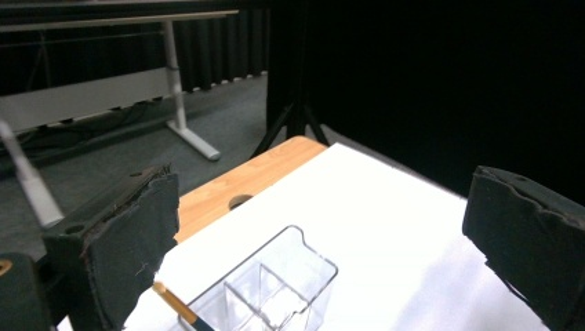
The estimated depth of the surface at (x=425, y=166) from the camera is 117.3cm.
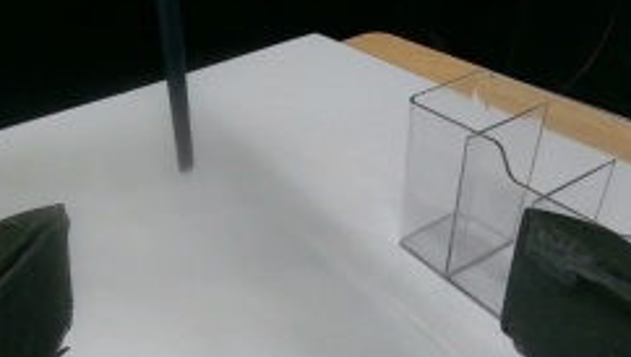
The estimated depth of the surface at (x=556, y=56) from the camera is 152.4cm.
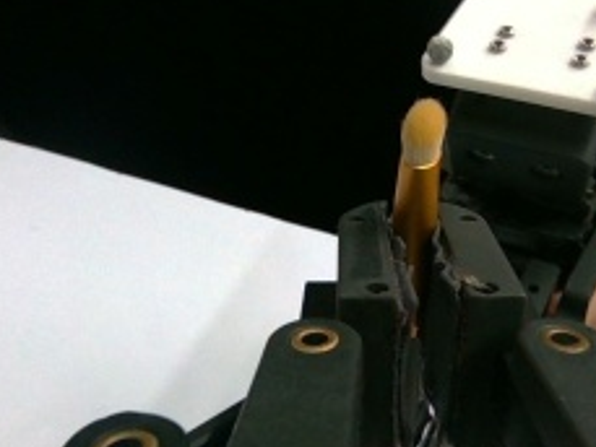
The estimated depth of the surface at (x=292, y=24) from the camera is 105.6cm.
